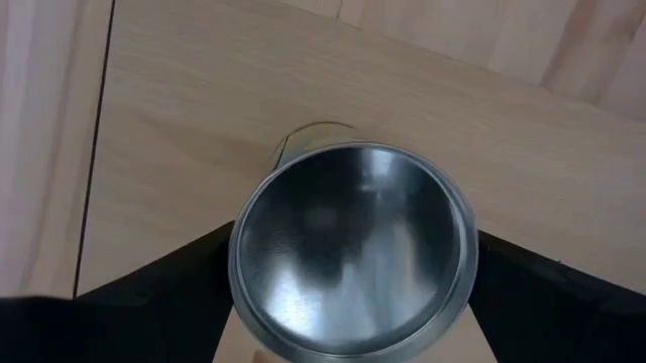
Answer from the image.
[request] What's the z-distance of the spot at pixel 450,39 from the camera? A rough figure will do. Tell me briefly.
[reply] Somewhere near 21 centimeters.
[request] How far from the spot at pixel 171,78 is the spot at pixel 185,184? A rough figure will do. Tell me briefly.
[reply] Around 5 centimeters, point to point.
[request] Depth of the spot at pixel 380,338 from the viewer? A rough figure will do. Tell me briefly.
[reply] 9 centimeters, roughly.
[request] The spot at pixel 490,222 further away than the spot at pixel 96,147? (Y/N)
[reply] Y
